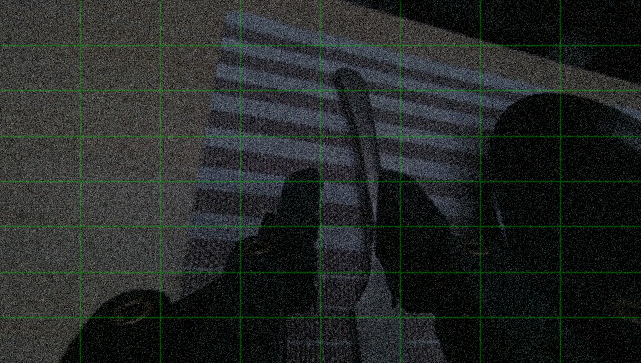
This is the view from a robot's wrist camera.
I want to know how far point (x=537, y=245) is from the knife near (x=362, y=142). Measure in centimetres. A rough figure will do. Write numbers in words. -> ten centimetres
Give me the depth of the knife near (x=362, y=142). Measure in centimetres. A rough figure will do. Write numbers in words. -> seventeen centimetres
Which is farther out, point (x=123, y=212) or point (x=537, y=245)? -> point (x=537, y=245)
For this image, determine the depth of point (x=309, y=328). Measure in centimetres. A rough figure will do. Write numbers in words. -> thirteen centimetres
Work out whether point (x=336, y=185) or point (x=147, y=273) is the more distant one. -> point (x=336, y=185)
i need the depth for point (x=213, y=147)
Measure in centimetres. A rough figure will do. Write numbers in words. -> fifteen centimetres
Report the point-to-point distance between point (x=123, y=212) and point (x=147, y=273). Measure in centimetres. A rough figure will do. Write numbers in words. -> three centimetres
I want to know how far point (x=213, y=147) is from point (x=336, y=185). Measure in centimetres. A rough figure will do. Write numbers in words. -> six centimetres
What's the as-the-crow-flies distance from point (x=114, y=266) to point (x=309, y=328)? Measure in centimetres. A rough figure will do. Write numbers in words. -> eight centimetres
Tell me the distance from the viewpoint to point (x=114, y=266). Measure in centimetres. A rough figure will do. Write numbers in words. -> twelve centimetres
